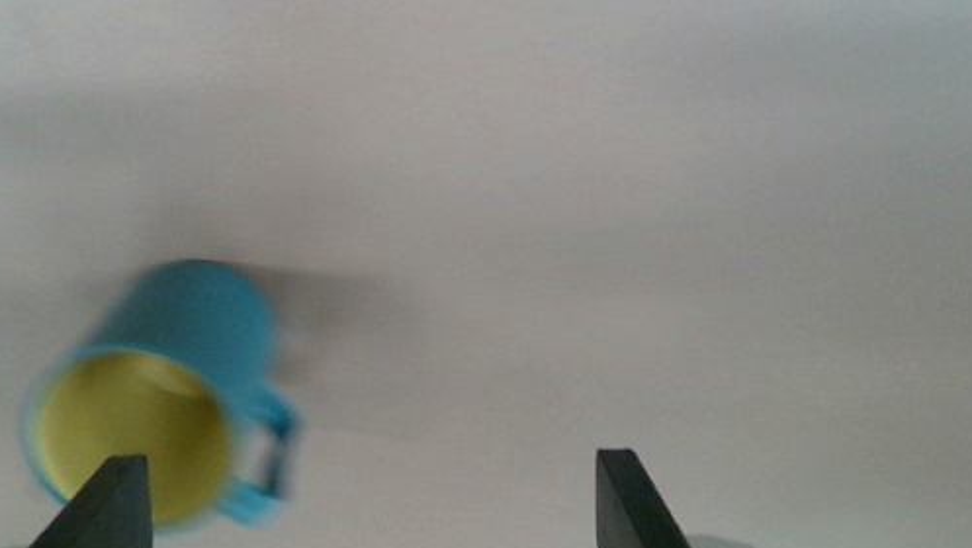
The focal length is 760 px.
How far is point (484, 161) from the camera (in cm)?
34.7
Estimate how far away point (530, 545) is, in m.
0.402
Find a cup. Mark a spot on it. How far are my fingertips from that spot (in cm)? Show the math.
Where the fingertips would meet: at (375, 464), depth ~ 16.4 cm
Cup: at (167, 382), depth ~ 33.5 cm
Ahead = object depth - fingertip depth = 33.5 - 16.4 = 17.1 cm
Right of the fingertips ~ -10.4 cm
Down from the fingertips ~ 2.6 cm
Straight-line distance = sqrt(ahead**2 + right**2 + down**2) = sqrt(17.1**2 + (-10.4)**2 + 2.6**2) = 20.2 cm
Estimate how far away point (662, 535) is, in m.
0.116
